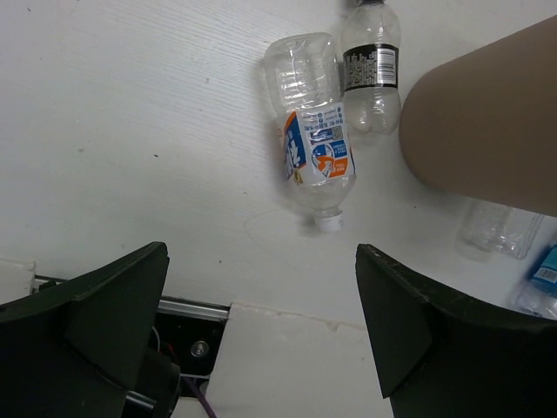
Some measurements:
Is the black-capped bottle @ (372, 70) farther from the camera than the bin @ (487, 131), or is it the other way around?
black-capped bottle
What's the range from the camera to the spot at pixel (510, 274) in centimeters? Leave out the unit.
49.8
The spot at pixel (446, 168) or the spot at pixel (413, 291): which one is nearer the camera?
spot at pixel (413, 291)
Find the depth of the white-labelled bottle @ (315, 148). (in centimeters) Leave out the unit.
32.6
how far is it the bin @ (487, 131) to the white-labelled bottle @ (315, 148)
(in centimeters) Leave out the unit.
14.5
